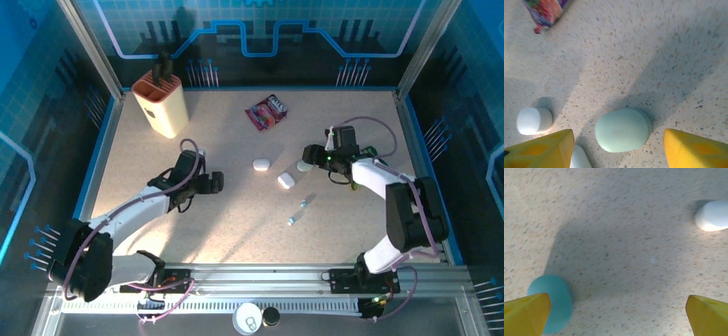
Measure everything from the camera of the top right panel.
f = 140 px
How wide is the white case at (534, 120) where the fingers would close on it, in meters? I'd say 0.038m.
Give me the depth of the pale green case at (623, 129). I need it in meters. Its depth is about 0.132m.
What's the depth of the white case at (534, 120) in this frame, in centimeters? 19.5cm or so.
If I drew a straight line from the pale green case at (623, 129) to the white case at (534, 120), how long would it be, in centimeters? It comes to 14.1cm.
